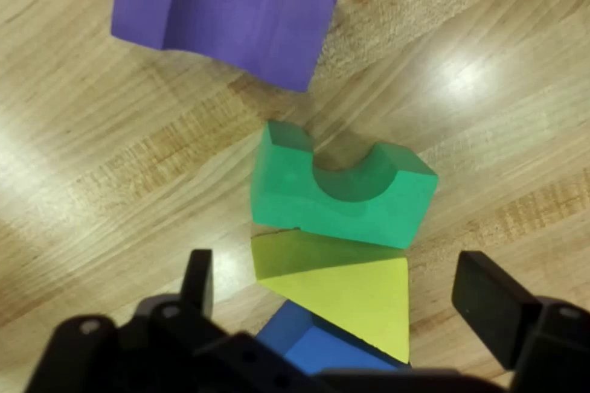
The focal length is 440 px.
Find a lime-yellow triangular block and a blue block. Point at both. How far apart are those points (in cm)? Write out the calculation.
Lime-yellow triangular block: pixel (342, 276), depth ≈ 20.9 cm
Blue block: pixel (318, 348), depth ≈ 23.2 cm
Gap across the image ≈ 4.1 cm
Depth gap = 23.2 − 20.9 = 2.3 cm
Total distance = √(gap across the image² + depth gap²) = √(4.1² + 2.3²) = 4.7 cm
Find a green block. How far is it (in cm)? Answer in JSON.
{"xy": [364, 203], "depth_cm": 19.1}
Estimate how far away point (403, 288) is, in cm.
21.4
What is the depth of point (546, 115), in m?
0.21
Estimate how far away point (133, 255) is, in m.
0.24
